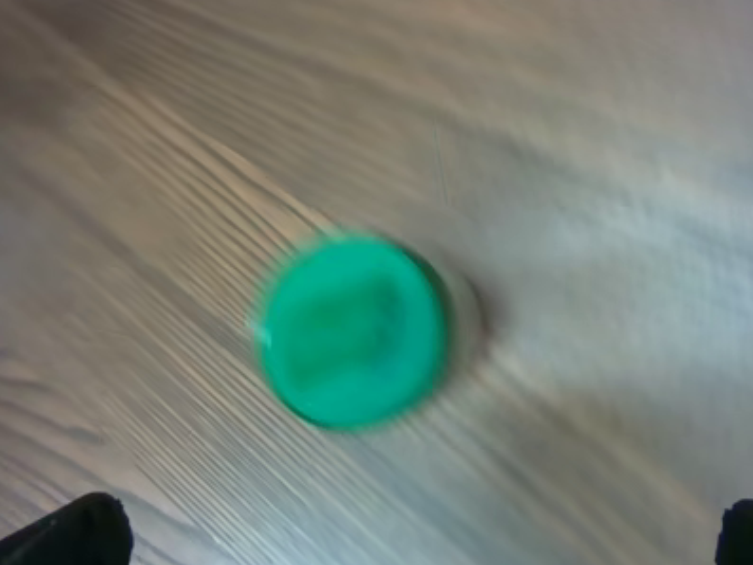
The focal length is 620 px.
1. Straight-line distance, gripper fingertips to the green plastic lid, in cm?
11.0 cm
